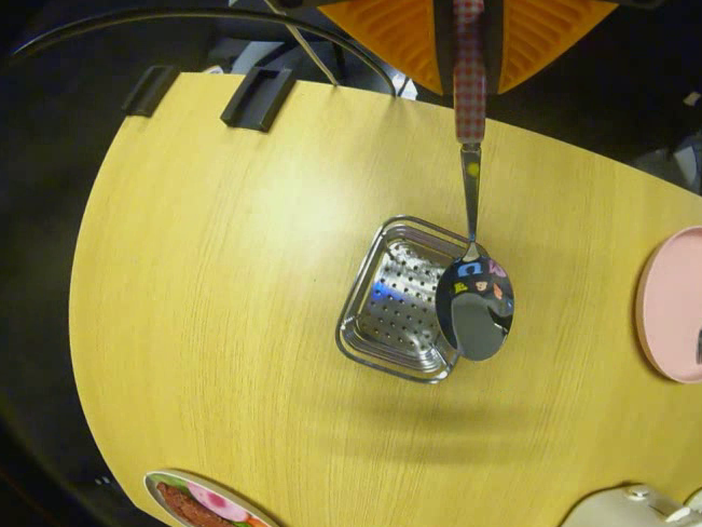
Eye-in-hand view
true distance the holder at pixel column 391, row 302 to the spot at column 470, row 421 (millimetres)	154
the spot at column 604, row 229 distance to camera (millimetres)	292
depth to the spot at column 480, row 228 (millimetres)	305
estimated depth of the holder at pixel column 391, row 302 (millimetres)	294
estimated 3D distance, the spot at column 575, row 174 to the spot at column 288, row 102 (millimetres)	315
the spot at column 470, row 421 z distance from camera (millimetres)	293
